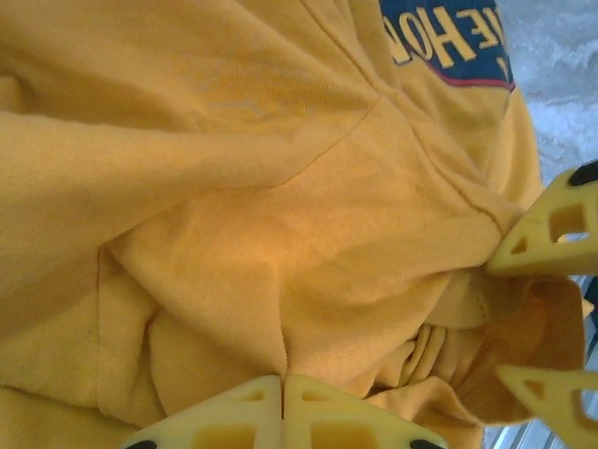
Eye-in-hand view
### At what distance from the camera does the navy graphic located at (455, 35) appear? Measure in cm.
19.0cm

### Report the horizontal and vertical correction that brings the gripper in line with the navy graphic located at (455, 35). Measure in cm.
right by 8.3cm, up by 8.1cm

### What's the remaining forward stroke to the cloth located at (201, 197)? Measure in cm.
2.8cm

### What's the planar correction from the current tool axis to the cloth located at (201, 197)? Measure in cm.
left by 2.0cm, up by 3.9cm

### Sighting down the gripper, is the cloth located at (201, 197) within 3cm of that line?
no

